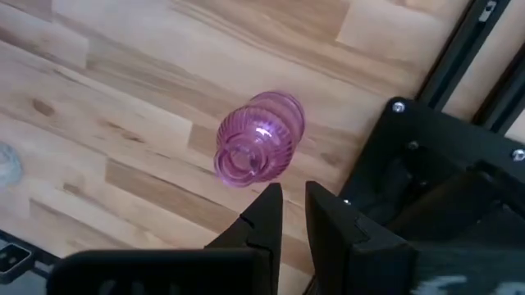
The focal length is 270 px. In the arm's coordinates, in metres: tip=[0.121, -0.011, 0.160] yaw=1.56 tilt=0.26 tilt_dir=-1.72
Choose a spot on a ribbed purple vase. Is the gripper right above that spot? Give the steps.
Ribbed purple vase: at (258, 137)
Going straight down, the gripper lands at: (322, 113)
Error right in the picture ≈ -0.035 m
Error up in the picture ≈ 0.002 m
Picture right, in the arm's axes = (cos(yaw), sin(yaw)) = (cos(1.56), sin(1.56)) = (0.011, 1.000)
Picture up, in the arm's axes = (-sin(yaw), cos(yaw)) = (-1.000, 0.011)
Move = error right * picture right + error up * picture up = -0.035 * (0.011, 1.000) + 0.002 * (-1.000, 0.011) = (-0.002, -0.035) m
Goal = tip + move = (0.121, -0.011) + (-0.002, -0.035) = (0.119, -0.046) m
Length of the move = sqrt((-0.002)^2 + (-0.035)^2) = 0.035 m
Lined up (within 0.02 m)? 0.035 >= 0.02, so no
